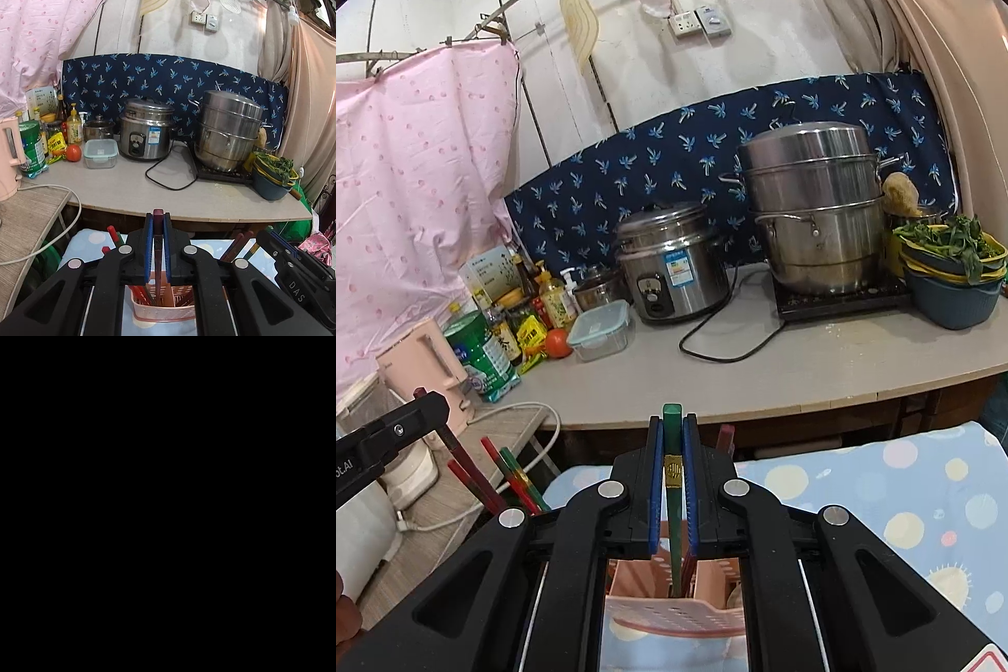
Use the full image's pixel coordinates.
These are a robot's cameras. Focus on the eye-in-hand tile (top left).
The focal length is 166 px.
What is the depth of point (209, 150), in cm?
64.7
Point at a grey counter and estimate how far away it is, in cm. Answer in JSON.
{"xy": [156, 188], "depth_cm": 59.0}
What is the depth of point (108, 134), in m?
0.841
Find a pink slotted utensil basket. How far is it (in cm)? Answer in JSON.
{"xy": [165, 312], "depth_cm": 18.8}
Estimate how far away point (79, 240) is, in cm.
39.7
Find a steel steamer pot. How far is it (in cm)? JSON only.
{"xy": [230, 131], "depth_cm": 56.8}
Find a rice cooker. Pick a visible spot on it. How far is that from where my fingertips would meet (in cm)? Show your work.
Where the fingertips would meet: pixel (157, 217), depth ≈ 13.1 cm
Rice cooker: pixel (147, 129), depth ≈ 65.7 cm
Ahead = object depth − fingertip depth = 65.7 − 13.1 = 52.6 cm
Right of the fingertips ≈ -4.4 cm
Down from the fingertips ≈ -21.8 cm
Distance = √(ahead² + right² + down²) = √(52.6² + (-4.4)² + (-21.8)²) = 57.1 cm
